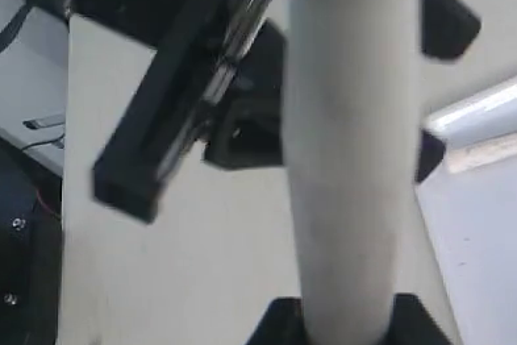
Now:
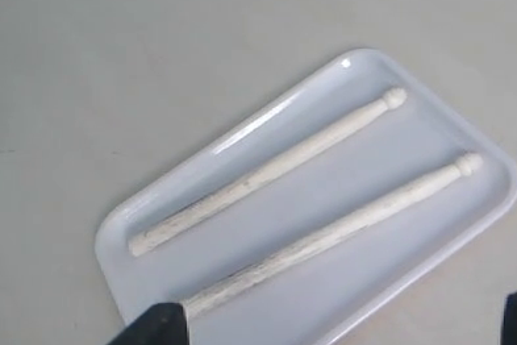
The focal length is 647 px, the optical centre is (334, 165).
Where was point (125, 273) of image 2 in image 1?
[438, 188]
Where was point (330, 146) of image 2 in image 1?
out of view
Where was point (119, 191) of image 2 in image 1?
[440, 93]
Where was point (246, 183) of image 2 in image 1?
out of view
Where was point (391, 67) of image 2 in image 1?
out of view
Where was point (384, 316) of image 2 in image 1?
out of view
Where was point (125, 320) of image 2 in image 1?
[433, 241]
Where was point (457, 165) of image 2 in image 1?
out of view
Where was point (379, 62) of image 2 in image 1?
out of view
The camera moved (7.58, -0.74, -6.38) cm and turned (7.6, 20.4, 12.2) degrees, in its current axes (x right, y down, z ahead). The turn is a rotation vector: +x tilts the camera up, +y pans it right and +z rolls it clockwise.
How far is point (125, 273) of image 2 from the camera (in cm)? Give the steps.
In image 1: (438, 188)
Lens distortion: small
Without the rotation = (438, 188) rotated by (-7.6, -20.4, -12.2) degrees = (218, 277)
Shift in x = 218 − 125 = 93 px
Pixels from centre = 218 − 334 = -116 px
Depth = (focal length × move right − pixels from centre × move ahead) ÷ shift = (647 × 7.58 − (-116) × (-6.38)) ÷ 93 = (4904.26 − 740.08) ÷ 93 = 4164.18 ÷ 93 = 44.8 cm
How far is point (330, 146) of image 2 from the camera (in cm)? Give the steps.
In image 1: out of view, so can't triangulate
Depth ≈ 46.7 cm
